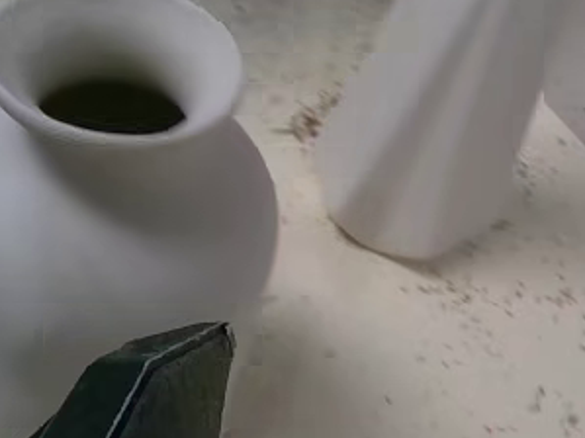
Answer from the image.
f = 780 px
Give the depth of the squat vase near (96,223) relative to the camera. 6 inches
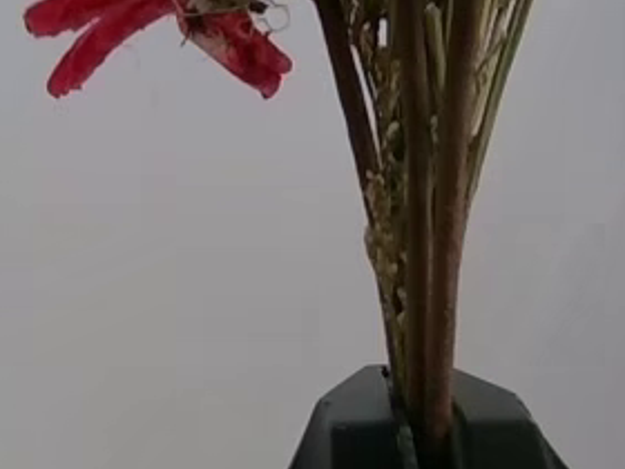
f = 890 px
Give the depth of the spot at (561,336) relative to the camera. 33 inches
